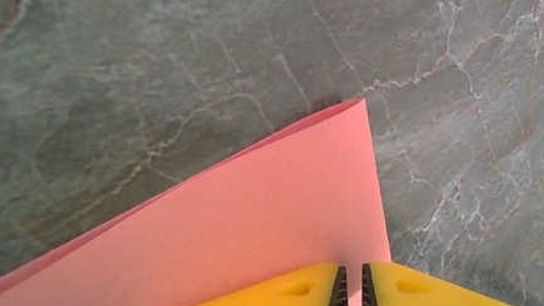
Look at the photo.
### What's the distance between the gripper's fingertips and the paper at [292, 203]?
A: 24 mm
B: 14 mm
A

